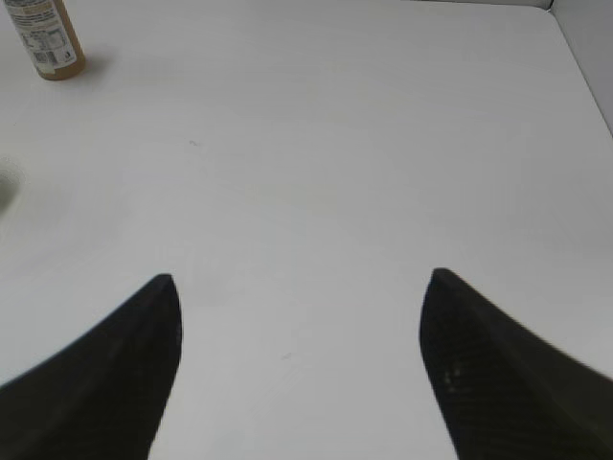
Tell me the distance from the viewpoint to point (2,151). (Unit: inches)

Estimated at 17.0 inches.

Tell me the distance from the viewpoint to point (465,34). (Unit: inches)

Estimated at 21.4 inches.

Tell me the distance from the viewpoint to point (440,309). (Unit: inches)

Estimated at 4.3 inches.

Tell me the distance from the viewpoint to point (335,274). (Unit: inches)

Estimated at 13.9 inches.

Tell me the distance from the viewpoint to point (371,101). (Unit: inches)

Estimated at 18.7 inches.

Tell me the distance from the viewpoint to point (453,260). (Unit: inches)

Estimated at 14.2 inches.

